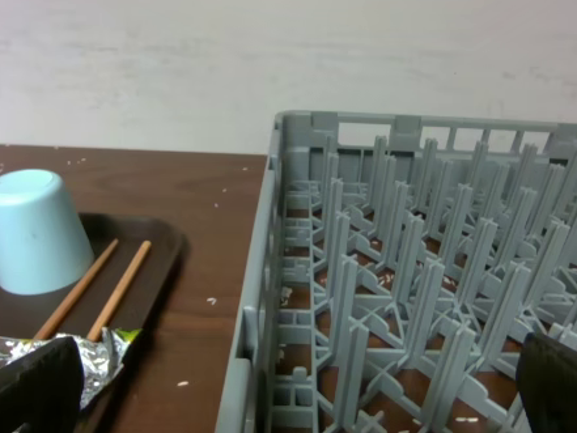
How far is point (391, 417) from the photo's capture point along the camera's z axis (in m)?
0.254

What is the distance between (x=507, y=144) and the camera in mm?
502

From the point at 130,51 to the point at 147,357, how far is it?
0.410 m

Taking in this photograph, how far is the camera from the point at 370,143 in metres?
0.516

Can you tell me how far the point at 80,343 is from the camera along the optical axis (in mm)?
286

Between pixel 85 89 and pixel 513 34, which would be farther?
pixel 85 89

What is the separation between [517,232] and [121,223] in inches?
14.52

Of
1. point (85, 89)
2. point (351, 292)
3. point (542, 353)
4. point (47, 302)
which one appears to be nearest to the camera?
point (542, 353)

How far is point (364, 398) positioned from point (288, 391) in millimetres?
46

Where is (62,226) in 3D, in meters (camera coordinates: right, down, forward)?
(-0.177, 0.008, 0.337)

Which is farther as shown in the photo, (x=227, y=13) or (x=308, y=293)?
(x=227, y=13)

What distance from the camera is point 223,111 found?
0.583 m

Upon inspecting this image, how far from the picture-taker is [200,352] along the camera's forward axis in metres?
0.301

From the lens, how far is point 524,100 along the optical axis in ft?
1.822

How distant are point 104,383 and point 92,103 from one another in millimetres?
440

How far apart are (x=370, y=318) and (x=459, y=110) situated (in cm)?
38.1

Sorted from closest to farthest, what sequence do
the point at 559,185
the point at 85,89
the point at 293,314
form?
the point at 293,314
the point at 559,185
the point at 85,89

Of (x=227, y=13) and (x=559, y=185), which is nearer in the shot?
(x=559, y=185)

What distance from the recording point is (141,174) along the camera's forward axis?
0.545 m

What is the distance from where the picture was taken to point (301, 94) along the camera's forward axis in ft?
1.861

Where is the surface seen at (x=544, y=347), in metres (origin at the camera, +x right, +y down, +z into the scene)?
(0.050, 0.026, 0.081)

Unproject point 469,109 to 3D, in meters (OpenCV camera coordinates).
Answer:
(0.245, -0.145, 0.565)

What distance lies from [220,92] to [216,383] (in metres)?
0.403
